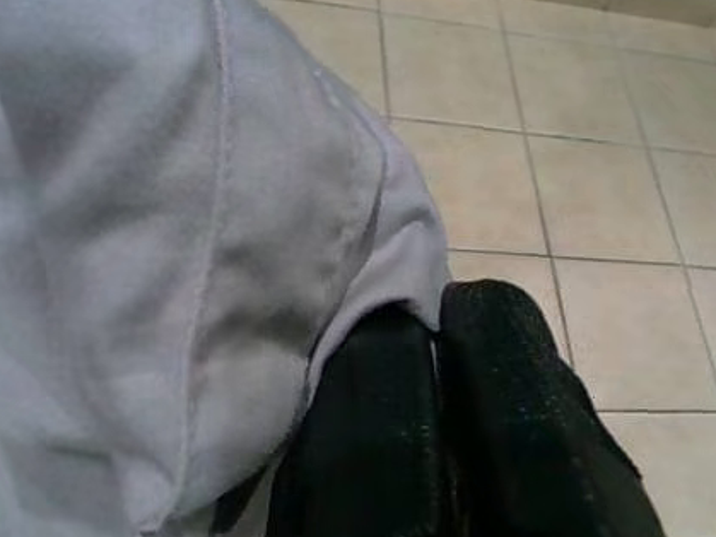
Question: what is distance of point (568,401) to the camera
In millimeters, please. Answer in JSON.
Answer: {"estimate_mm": 66}

Question: How far away does point (180,11) sit from the point where this was shot (millimeters)? Answer in JSON.
Answer: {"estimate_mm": 69}

Question: Give the depth of point (117,354) relative to the camera. In millimeters, please. Answer in JSON.
Answer: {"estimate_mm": 66}

Question: Please report the distance between the lens and point (183,435). In millimeters, please. Answer in JSON.
Answer: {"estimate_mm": 64}

